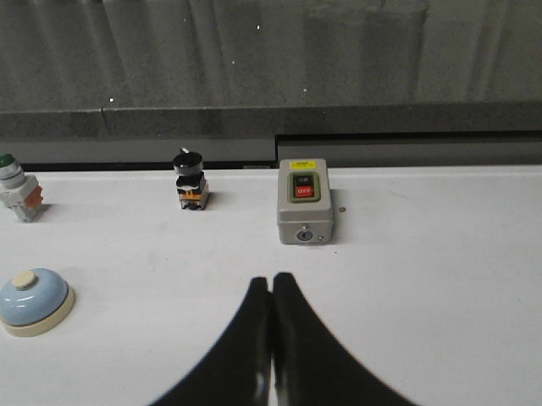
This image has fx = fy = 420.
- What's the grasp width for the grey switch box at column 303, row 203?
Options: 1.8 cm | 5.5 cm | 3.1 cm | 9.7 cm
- 5.5 cm
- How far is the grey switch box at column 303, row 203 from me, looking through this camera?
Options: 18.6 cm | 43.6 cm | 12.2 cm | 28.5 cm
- 43.6 cm
